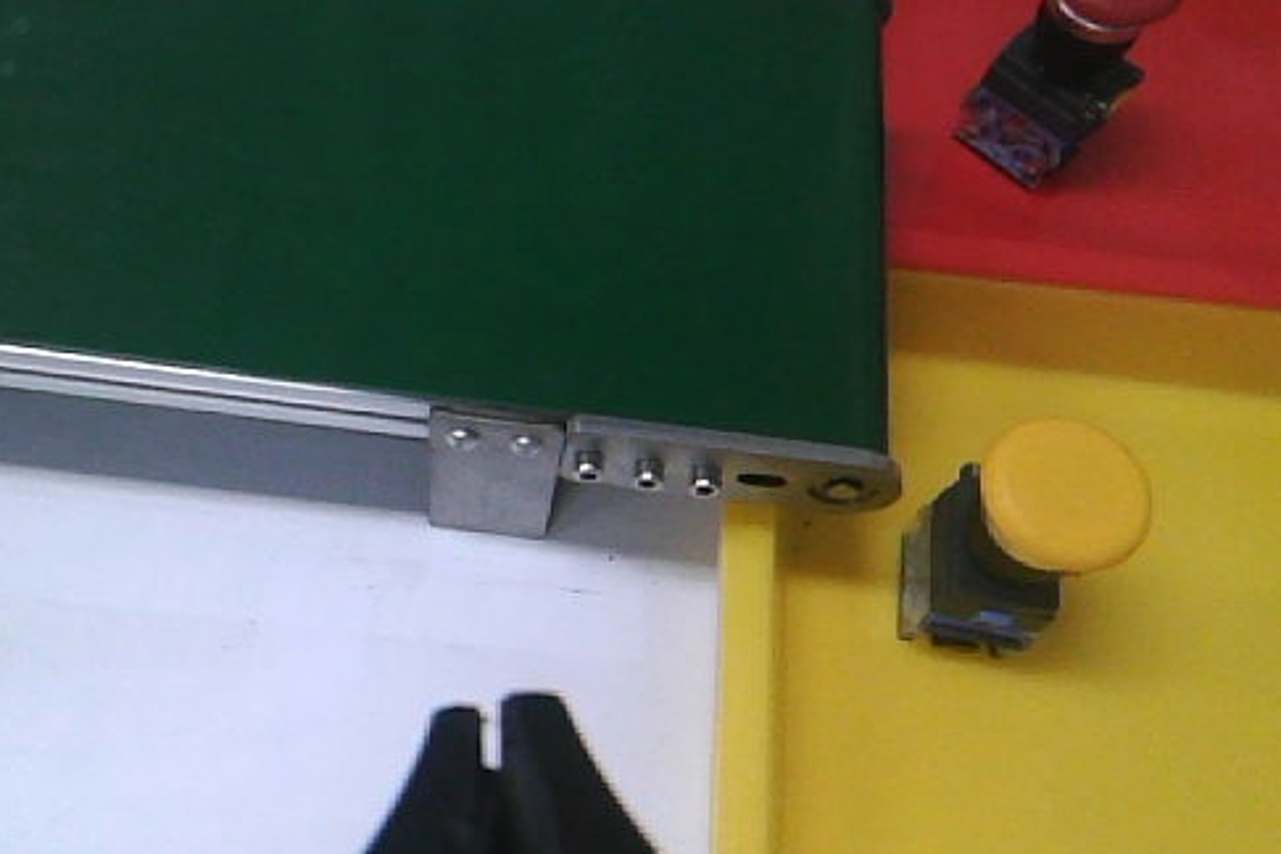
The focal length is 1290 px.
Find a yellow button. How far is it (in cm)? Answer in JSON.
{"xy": [1066, 494], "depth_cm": 29.7}
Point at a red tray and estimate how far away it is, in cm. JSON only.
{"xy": [1208, 196], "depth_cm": 42.8}
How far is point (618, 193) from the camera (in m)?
0.338
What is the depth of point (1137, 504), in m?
0.296
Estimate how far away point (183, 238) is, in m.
0.326
